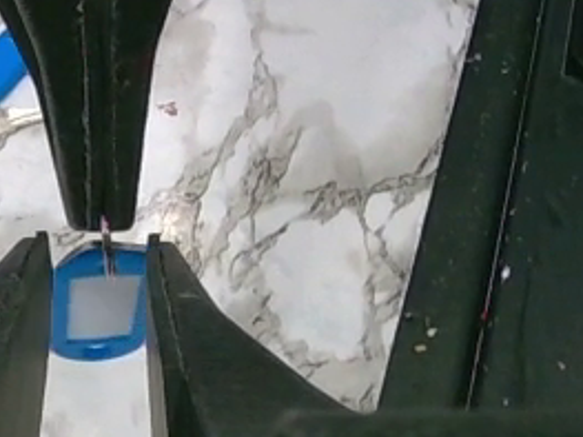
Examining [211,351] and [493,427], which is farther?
[211,351]

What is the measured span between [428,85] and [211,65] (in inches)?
3.55

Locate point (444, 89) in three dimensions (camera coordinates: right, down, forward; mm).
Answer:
(62, -54, 372)

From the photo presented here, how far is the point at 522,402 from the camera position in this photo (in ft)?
1.03

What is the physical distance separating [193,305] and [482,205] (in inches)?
9.98

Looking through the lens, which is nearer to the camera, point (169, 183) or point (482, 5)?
point (169, 183)

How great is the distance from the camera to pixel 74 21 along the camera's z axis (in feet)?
0.40

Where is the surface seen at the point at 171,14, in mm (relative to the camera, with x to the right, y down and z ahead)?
(-53, -90, 378)

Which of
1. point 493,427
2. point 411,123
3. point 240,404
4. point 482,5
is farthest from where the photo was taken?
point 482,5

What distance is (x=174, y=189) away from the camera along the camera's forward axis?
1.104ft

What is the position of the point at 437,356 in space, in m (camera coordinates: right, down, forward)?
(0.050, 0.047, 0.321)

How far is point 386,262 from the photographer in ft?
1.09

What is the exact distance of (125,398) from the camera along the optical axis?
0.30m

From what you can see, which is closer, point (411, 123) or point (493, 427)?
point (493, 427)

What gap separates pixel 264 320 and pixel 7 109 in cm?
13.7

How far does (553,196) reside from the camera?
0.35m

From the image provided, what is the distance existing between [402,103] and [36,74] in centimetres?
23.6

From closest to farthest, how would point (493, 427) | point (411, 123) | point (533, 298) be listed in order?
1. point (493, 427)
2. point (533, 298)
3. point (411, 123)

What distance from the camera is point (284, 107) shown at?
14.17 inches

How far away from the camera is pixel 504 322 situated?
1.079 feet

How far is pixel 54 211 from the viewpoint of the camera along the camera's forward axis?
326 mm

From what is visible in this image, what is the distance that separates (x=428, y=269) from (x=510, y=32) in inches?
4.81

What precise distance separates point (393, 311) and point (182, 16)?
157 mm
